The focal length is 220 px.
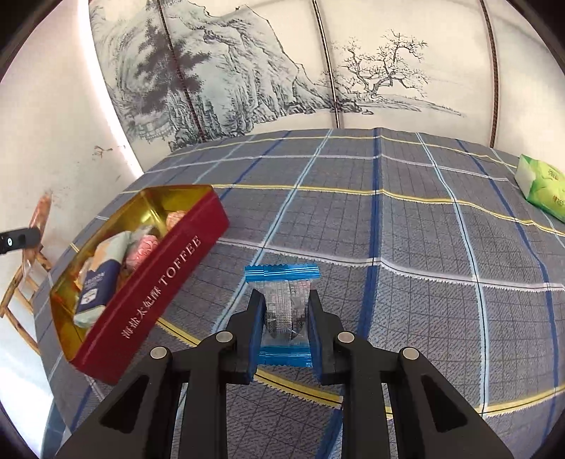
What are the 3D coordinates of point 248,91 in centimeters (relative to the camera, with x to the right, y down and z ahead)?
(-11.2, -47.3, 57.0)

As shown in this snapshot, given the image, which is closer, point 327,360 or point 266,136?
point 327,360

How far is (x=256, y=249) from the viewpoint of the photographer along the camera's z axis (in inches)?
8.43

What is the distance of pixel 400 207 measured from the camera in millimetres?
216

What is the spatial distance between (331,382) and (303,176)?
28.2 cm

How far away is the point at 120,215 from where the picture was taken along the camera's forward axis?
0.27 m

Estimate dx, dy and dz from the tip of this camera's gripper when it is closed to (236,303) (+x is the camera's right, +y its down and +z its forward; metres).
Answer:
(-0.040, 0.016, 0.042)

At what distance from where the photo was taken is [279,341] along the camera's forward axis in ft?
0.36

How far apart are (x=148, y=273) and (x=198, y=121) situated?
737mm

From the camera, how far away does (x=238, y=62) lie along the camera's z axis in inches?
19.64

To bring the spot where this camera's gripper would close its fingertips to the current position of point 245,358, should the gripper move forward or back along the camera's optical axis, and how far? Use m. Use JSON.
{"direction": "back", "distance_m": 0.058}

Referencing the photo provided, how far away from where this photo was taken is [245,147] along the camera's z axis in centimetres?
47.6

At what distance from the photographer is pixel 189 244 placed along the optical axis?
19.9 cm

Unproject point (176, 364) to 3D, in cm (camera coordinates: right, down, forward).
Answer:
(-3.9, 4.6, 6.3)

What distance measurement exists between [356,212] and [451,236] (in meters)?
0.11

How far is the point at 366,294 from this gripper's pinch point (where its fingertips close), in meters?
0.07

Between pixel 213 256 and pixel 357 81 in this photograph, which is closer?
pixel 213 256

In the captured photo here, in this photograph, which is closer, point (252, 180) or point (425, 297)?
point (425, 297)

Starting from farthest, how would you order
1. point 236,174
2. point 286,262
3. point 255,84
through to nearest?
point 255,84 > point 236,174 > point 286,262

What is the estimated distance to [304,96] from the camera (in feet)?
1.78

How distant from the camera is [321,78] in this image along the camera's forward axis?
0.49m

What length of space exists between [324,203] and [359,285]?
0.12 metres

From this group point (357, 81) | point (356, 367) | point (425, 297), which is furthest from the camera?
point (357, 81)

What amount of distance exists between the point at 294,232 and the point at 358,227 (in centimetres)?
6.5

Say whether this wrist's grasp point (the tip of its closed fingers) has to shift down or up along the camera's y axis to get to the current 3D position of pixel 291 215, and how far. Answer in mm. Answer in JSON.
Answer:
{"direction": "up", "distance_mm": 64}

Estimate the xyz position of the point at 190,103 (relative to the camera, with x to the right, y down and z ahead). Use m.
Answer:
(-0.342, -0.501, 0.634)

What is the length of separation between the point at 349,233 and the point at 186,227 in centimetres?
15.7
